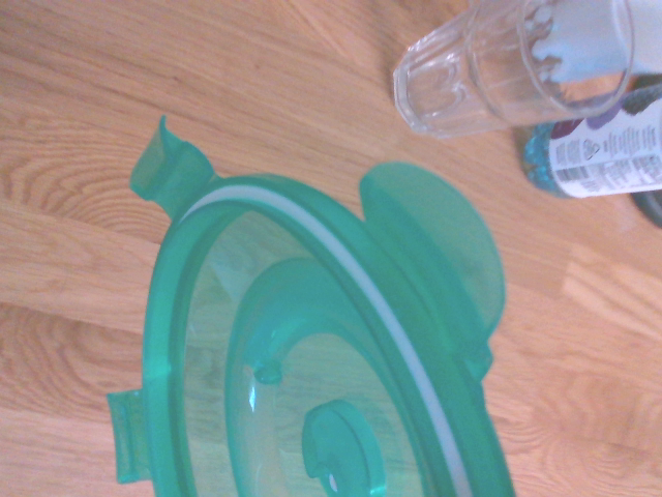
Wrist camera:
The estimated depth of pixel 115,347 from the camera is 35.2 centimeters.
The vector from pixel 460,205 to pixel 4,330 has a length of 30.1 centimeters.
The range from the camera to pixel 4,330 is 32.9 centimeters.
In camera coordinates, pixel 161,32 has a depth of 36.4 centimeters.
